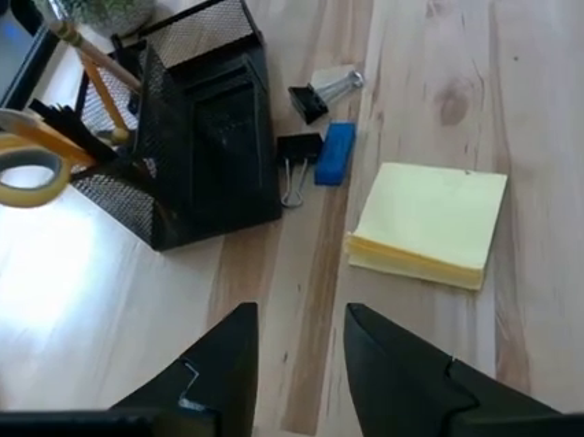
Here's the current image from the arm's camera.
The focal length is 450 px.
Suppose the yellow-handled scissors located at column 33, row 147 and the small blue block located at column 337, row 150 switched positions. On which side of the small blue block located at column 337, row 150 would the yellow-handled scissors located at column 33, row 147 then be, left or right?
right
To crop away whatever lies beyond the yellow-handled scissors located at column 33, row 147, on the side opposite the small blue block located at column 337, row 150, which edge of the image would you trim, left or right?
left
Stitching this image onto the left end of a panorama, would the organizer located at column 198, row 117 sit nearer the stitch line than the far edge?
no
